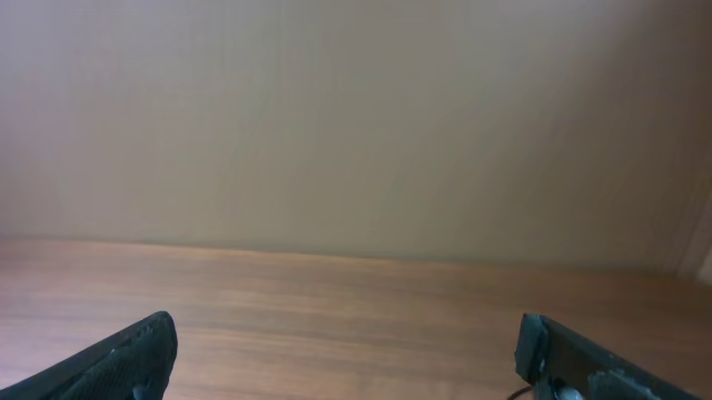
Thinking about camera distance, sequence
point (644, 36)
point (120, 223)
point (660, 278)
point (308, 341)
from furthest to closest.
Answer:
point (120, 223) > point (660, 278) > point (644, 36) > point (308, 341)

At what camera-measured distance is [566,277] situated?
0.634 m

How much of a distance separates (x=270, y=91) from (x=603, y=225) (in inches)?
25.24

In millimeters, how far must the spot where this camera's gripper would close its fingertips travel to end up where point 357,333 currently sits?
440

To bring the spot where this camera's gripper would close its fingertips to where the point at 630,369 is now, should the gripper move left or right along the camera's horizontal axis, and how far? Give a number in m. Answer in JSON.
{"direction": "right", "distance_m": 0.051}

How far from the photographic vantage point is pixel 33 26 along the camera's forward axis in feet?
2.075

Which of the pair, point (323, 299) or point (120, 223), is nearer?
point (323, 299)

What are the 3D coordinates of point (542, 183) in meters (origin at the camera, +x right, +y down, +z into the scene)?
(0.335, -0.027, 0.634)

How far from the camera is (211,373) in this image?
1.444 feet

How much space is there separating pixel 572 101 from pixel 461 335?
1.351 ft

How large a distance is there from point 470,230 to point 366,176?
221mm

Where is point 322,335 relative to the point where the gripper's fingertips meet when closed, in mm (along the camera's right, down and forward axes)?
(-42, 156, 410)

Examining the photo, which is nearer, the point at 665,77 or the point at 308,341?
the point at 308,341

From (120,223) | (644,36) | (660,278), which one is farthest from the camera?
(120,223)

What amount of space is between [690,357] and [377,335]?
40.2 centimetres

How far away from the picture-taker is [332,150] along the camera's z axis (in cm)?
65.4

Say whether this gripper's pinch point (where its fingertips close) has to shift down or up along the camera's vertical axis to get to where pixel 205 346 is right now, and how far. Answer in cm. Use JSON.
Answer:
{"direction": "down", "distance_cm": 16.4}

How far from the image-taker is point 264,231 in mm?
730

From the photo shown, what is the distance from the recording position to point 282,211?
0.709m

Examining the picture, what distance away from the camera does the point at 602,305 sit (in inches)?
22.17

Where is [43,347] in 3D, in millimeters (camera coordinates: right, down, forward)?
(-415, 200, 481)

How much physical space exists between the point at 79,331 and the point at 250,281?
0.248 m

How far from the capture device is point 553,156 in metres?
0.615

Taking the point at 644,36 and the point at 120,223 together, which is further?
the point at 120,223

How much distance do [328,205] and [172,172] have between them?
1.029 feet

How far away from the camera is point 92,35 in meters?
0.627

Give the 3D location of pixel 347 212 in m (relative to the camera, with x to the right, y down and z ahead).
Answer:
(-0.009, 0.026, 0.694)
